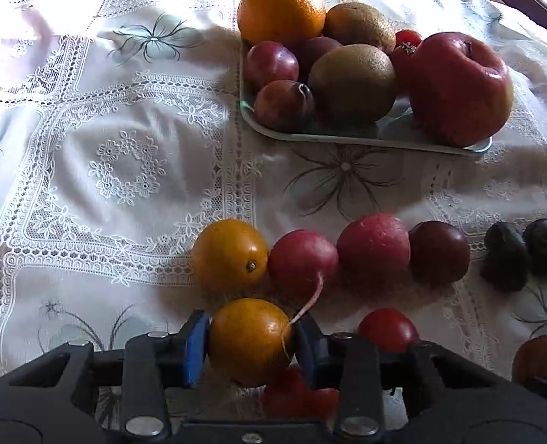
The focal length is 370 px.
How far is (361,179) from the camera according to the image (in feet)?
0.746

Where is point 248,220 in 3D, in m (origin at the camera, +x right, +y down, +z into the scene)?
(-0.014, -0.001, 0.215)

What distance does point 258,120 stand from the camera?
212mm

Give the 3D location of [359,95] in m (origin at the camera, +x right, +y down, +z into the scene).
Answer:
(0.053, -0.078, 0.211)

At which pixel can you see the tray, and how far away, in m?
[348, 139], 0.217 m

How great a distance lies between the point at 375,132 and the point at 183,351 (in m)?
0.186

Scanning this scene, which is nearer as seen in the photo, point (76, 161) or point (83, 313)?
point (83, 313)

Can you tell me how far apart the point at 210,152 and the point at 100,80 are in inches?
4.33

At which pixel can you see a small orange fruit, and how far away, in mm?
[249, 341], 144 mm

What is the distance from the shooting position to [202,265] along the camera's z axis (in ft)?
0.570

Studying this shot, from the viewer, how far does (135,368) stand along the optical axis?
0.079 meters

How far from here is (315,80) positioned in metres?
0.213

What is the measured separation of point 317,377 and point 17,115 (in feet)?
0.822

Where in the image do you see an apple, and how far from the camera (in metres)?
(461, 88), 0.190 metres

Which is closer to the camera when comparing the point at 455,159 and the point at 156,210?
the point at 156,210

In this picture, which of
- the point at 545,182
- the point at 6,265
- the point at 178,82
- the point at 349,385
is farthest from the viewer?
the point at 545,182

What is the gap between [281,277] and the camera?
0.575 ft

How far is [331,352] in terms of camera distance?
4.11 inches

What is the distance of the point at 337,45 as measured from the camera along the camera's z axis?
9.30 inches

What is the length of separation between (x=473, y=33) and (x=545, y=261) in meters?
0.425
